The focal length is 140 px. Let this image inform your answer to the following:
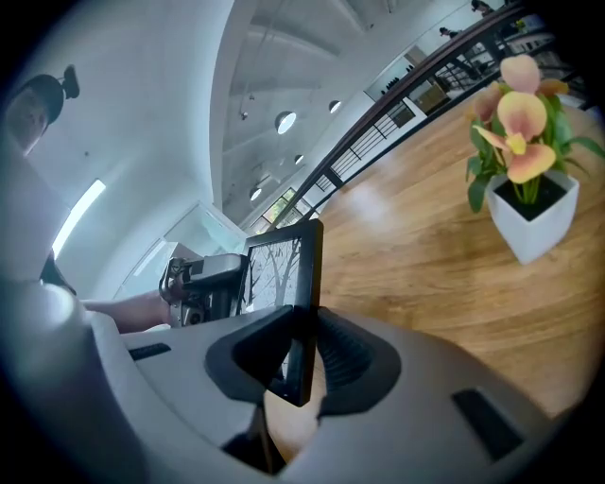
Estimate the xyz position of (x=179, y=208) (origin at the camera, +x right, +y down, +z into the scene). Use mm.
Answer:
(-2264, -529, 2060)

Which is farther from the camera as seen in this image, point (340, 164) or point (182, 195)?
point (340, 164)

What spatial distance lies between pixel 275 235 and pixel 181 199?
306.0cm

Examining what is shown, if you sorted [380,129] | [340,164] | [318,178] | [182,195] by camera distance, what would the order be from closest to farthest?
[318,178], [182,195], [380,129], [340,164]

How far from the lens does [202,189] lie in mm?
2292

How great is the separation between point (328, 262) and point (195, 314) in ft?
0.996

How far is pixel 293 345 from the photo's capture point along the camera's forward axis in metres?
0.099

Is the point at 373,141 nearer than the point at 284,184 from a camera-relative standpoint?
Yes

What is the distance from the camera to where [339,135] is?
4870 mm

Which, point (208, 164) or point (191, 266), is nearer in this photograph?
point (191, 266)

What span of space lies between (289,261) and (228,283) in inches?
3.92

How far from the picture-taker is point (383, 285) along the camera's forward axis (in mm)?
186

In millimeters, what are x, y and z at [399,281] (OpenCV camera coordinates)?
(129, 59, 169)

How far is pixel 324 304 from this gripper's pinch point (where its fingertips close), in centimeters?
17.6

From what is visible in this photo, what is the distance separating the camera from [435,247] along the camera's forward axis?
0.499ft

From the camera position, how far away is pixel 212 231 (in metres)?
2.763

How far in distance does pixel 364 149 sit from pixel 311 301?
20.837 feet

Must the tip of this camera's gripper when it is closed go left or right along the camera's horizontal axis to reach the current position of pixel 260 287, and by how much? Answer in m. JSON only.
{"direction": "left", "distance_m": 0.037}

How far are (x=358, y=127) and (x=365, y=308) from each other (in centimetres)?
88.6

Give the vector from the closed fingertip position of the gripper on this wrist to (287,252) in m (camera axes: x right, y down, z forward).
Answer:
(-0.008, -0.039, 0.022)

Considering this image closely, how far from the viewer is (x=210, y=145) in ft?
4.217

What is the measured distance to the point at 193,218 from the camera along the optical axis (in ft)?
7.555

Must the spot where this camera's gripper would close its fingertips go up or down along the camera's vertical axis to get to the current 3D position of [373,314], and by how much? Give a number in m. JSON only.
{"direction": "down", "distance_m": 0.049}

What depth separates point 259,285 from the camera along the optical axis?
13.5 cm

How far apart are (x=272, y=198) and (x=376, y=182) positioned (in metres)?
5.542

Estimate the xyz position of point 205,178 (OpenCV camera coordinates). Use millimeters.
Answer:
(-1574, -948, 1908)

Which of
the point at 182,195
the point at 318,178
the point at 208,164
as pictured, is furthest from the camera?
the point at 182,195
